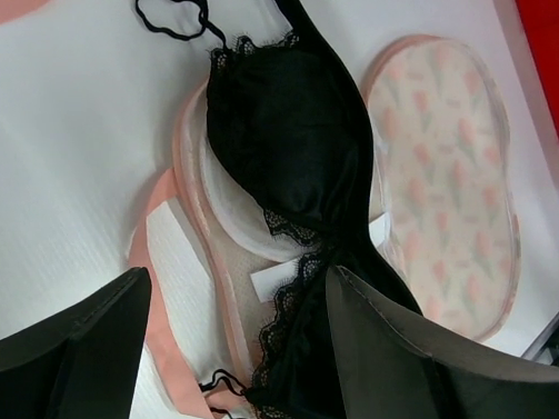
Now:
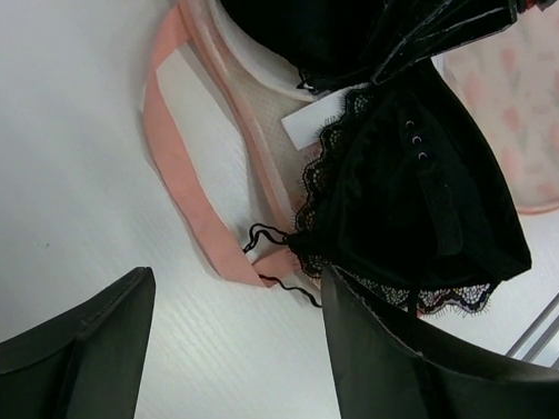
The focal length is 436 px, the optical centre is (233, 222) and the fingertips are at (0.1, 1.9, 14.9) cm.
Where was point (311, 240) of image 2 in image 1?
[265, 396]
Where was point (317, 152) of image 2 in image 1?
[272, 315]
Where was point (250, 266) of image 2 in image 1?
[203, 399]
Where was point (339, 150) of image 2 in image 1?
[290, 312]
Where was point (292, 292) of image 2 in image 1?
out of view
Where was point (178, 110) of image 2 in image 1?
[160, 257]
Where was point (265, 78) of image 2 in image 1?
[239, 237]
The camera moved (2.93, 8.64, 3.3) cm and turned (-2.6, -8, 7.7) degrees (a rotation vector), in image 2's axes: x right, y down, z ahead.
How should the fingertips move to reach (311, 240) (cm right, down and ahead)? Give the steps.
Match in image 1: (265, 396)
Lens distortion: small
Corrected for the turn = (265, 396) rotated by (2.6, 8, -7.7) degrees = (348, 367)
Shift in y = 367 - 240 = 127 px
Pixels from centre = 367 - 222 = 145 px
Depth = (focal length * move down - pixels from centre * move ahead) / shift = (436 * 8.64 - 145 * 3.3) / 127 = (3767.04 - 478.5) / 127 = 3288.54 / 127 = 25.9 cm
Right of the camera = (x - centre x) * depth / focal length = (311 - 233) * 25.9 / 436 = 4.6 cm
Down from the camera = (y - centre y) * depth / focal length = (240 - 222) * 25.9 / 436 = 1.1 cm
Offset = (right, down, depth) - fingertips = (4.6, 1.1, 25.9) - (0.1, 1.9, 14.9) = (4.5, -0.8, 11.0) cm
Between the fingers? no
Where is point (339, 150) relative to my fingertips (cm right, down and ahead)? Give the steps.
Match in image 1: (290, 312)
Lens distortion: small
Corrected for the turn = (290, 312) rotated by (2.6, 8, -7.7) degrees = (363, 281)
Shift in y = 281 - 150 = 131 px
Pixels from centre = 281 - 222 = 59 px
Depth = (focal length * move down - pixels from centre * move ahead) / shift = (436 * 8.64 - 59 * 3.3) / 131 = (3767.04 - 194.7) / 131 = 3572.34 / 131 = 27.3 cm
Right of the camera = (x - centre x) * depth / focal length = (339 - 233) * 27.3 / 436 = 6.6 cm
Down from the camera = (y - centre y) * depth / focal length = (150 - 222) * 27.3 / 436 = -4.5 cm
Offset = (right, down, depth) - fingertips = (6.6, -4.5, 27.3) - (0.1, 1.9, 14.9) = (6.5, -6.4, 12.4) cm
Between the fingers? no
